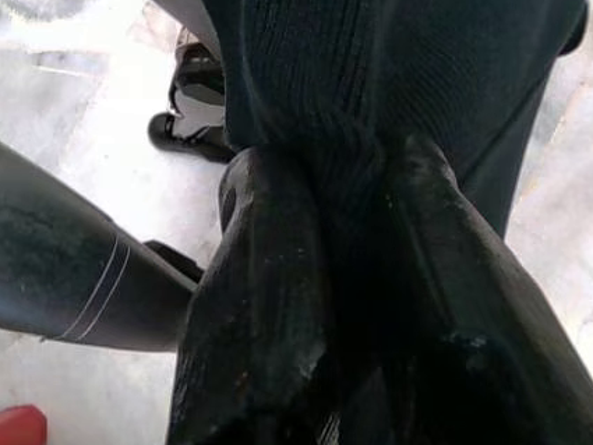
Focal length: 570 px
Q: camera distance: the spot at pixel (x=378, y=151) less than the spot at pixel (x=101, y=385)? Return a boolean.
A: True
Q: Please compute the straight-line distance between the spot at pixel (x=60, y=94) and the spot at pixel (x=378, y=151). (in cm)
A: 90.1 centimetres.
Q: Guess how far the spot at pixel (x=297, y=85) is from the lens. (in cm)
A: 7.2 centimetres.
